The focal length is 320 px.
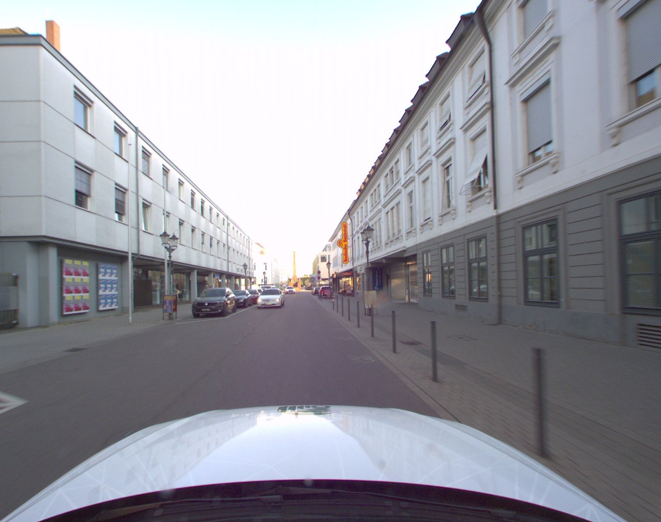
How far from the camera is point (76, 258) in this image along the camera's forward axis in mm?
14824

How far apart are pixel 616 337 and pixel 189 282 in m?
39.0

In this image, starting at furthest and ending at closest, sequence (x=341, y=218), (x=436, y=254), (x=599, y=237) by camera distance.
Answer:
(x=341, y=218), (x=436, y=254), (x=599, y=237)

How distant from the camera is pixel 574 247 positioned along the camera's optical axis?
8.94 metres

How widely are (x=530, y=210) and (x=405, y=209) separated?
38.7ft

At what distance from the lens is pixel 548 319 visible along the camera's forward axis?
976 cm

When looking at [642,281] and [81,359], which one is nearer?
[81,359]

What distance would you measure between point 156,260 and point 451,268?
19242 mm

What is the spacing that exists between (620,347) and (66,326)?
18.1 meters

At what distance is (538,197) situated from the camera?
10.2m

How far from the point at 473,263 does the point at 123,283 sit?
19238mm

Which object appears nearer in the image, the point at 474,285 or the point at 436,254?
the point at 474,285

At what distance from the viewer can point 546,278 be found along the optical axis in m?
10.7

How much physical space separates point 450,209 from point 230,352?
12.3 meters

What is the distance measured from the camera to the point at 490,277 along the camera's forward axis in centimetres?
1249

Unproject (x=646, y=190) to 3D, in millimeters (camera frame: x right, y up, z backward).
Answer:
(6293, 1374, -7296)

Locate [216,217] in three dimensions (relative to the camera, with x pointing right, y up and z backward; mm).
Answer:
(-14166, 5302, -39293)

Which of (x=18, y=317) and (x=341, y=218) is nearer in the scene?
(x=18, y=317)

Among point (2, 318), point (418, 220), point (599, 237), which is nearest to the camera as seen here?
point (599, 237)

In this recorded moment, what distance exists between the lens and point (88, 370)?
5778 mm

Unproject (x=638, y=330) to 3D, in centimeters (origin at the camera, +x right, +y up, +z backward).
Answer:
(639, -148, -738)

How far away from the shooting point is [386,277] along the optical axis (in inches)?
1376

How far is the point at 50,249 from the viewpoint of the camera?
1269 centimetres
